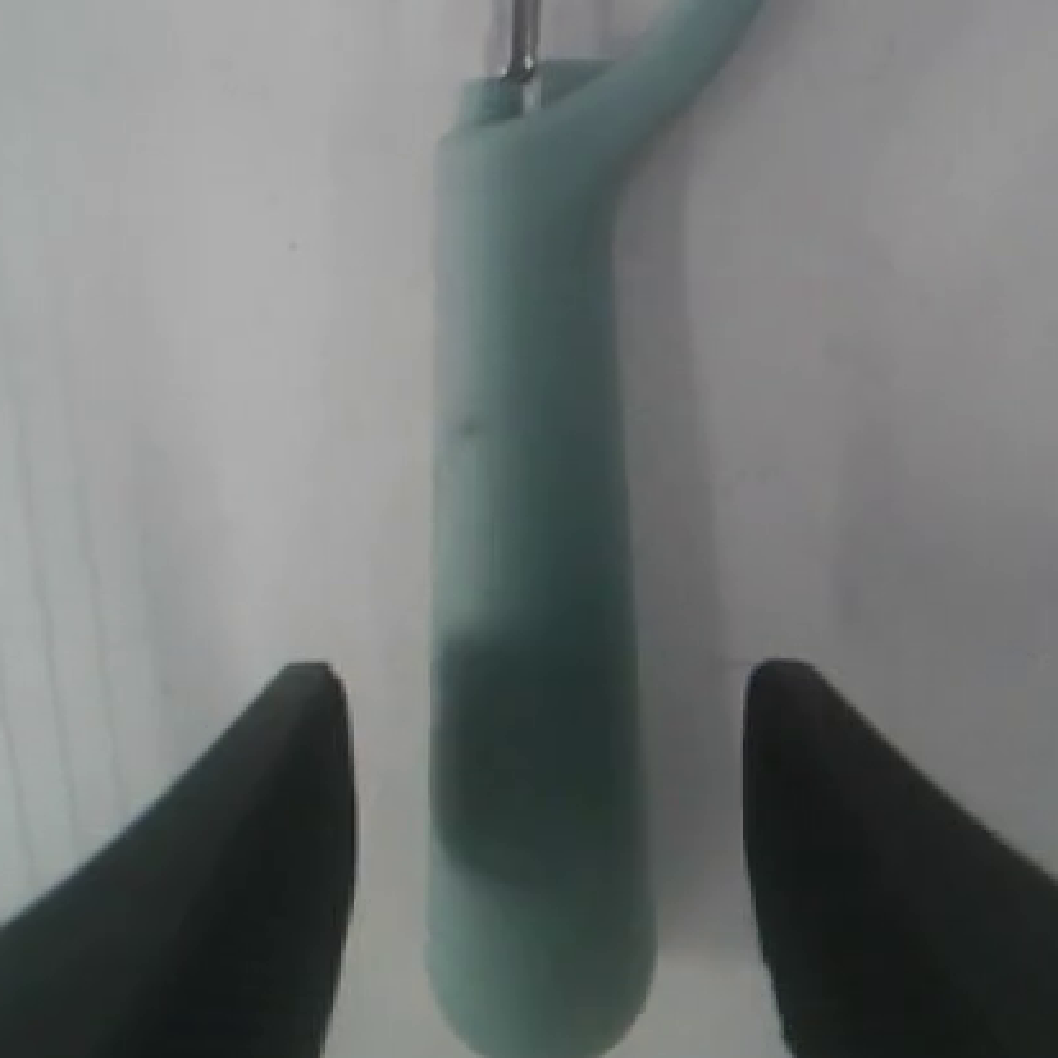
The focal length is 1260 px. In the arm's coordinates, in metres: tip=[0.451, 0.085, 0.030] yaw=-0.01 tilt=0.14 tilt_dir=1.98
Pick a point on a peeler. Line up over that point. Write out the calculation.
Peeler: pixel (531, 511)
Spot straight below the gripper: (551, 748)
Gap right in the image ≈ -0.003 m
Gap up in the image ≈ 0.024 m
Image right, in the arm's axes = (cos(yaw), sin(yaw)) = (cos(-0.01), sin(-0.01)) = (1.000, -0.010)
Image up, in the arm's axes = (-sin(yaw), cos(yaw)) = (0.010, 1.000)
Move = gap right · image right + gap up · image up = -0.003 · (1.000, -0.010) + 0.024 · (0.010, 1.000) = (-0.003, 0.024) m
New position = tip + move = (0.451, 0.085) + (-0.003, 0.024) = (0.448, 0.109) m
Distance to move = √((-0.003)² + 0.024²) = 0.024 m
Lined up before moving (within 0.02 m)? 0.024 ≥ 0.02, so no
